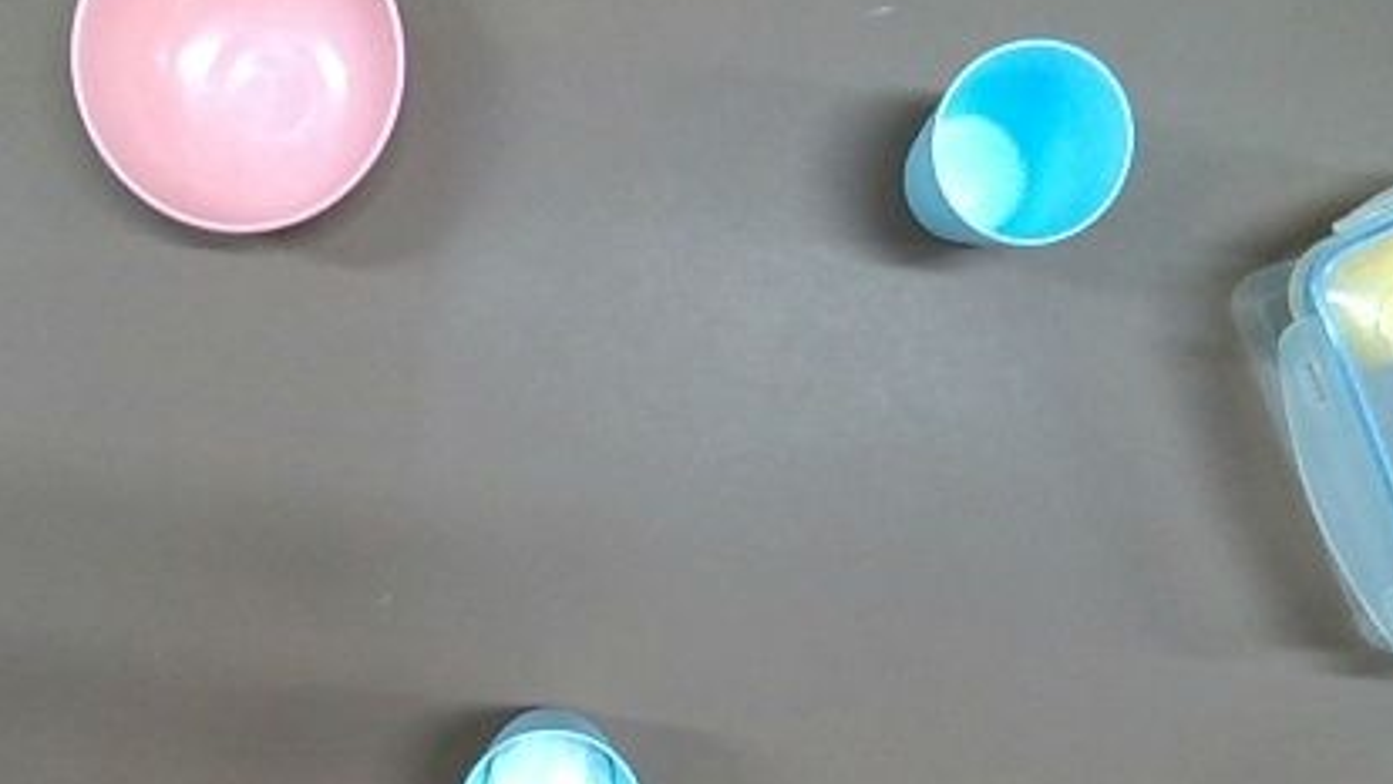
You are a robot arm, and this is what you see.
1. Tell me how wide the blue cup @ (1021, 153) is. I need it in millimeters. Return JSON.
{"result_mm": 81}
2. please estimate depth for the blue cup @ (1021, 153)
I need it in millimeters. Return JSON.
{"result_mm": 555}
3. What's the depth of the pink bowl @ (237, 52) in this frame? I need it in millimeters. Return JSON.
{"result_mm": 547}
